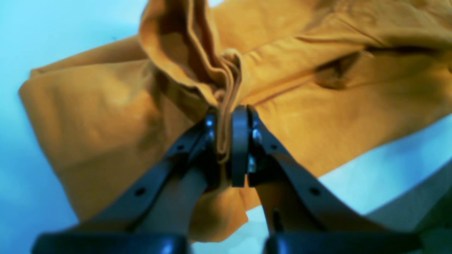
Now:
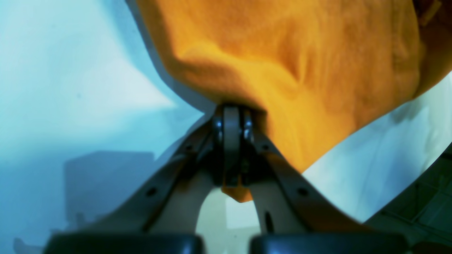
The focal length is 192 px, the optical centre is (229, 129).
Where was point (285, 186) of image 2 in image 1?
on the gripper
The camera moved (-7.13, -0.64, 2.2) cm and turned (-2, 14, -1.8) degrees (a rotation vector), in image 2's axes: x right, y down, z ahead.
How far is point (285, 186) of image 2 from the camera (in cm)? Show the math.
Same point in image 1: it moves with the camera, so can't triangulate
Depth ≈ 6.5 cm
